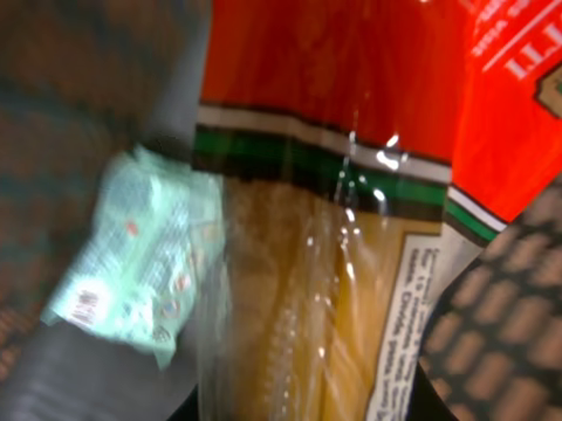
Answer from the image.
Looking through the camera, the spot at column 98, row 277 is about 24.1 centimeters away.
Looking through the camera, the spot at column 529, row 242 is about 21.6 centimeters away.
Looking through the camera, the spot at column 91, row 165 is about 21.5 centimeters away.
Looking through the camera, the spot at column 102, row 237 is about 23.9 centimeters away.
Looking through the camera, the spot at column 155, row 359 is about 26.9 centimeters away.
Looking through the camera, the spot at column 68, row 190 is about 20.7 centimeters away.
